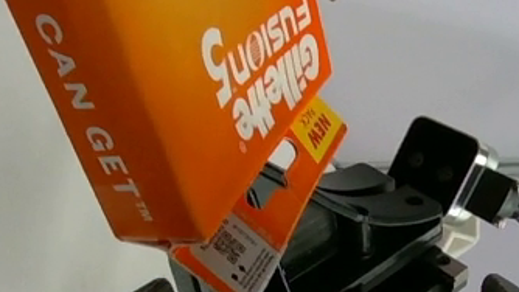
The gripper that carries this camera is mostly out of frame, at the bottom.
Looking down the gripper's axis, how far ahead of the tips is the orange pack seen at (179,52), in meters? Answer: Approximately 0.020 m.
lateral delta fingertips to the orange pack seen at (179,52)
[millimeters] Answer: 27 mm to the left to line up with the orange pack seen at (179,52).
